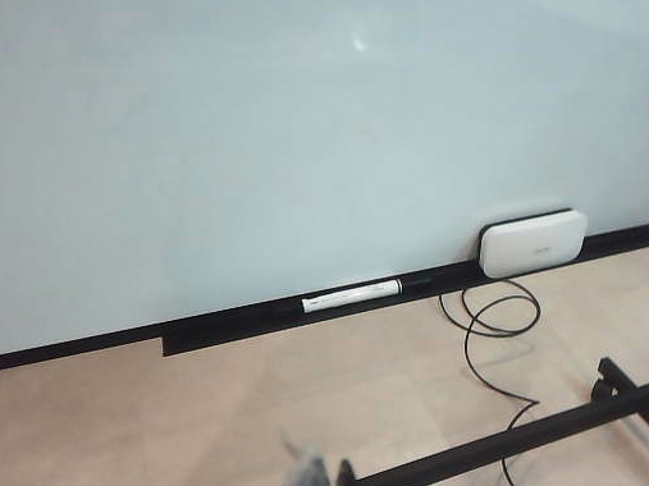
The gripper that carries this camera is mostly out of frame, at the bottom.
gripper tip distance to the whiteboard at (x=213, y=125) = 42.3 cm.
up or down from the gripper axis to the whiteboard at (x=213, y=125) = Down.
